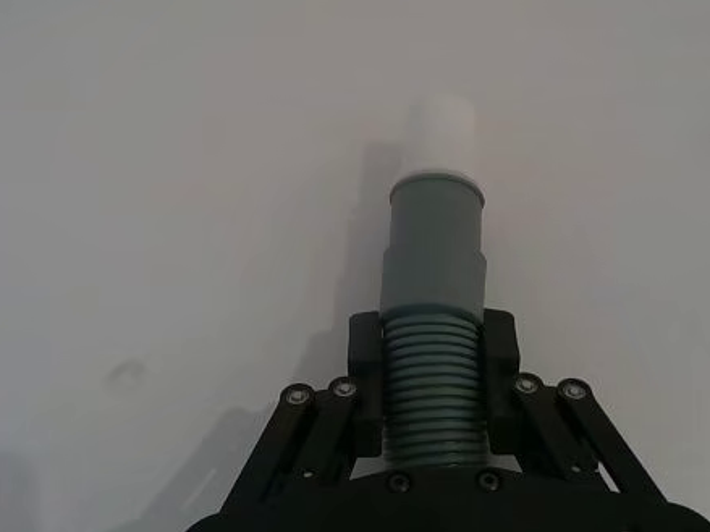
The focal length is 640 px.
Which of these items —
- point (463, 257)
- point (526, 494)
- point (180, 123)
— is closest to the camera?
point (526, 494)

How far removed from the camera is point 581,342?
17.5 cm

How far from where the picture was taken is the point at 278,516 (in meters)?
0.11

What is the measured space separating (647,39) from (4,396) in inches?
9.49

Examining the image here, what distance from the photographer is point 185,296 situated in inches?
7.84

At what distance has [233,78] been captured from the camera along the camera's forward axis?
0.778 feet

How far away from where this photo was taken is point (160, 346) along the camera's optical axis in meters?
0.19

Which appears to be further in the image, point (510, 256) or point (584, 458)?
point (510, 256)

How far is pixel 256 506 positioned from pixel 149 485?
0.07m

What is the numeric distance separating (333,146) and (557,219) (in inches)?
3.06

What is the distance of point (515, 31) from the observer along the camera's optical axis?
0.23 m

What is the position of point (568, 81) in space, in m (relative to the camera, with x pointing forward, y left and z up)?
(0.217, -0.075, 0.065)

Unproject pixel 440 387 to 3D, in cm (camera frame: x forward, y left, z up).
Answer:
(15.6, -2.1, -3.0)

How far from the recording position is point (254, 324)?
0.19 m

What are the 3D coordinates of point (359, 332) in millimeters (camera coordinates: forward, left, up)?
(165, -2, -17)

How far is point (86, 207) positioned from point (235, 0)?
10.2 centimetres

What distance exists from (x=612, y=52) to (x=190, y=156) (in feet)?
0.50

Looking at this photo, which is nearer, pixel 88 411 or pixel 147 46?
pixel 88 411

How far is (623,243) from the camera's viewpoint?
18.7 cm

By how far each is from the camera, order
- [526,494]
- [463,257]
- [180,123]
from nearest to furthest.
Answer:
1. [526,494]
2. [463,257]
3. [180,123]

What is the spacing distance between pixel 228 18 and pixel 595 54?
14.0cm

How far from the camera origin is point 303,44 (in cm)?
24.0
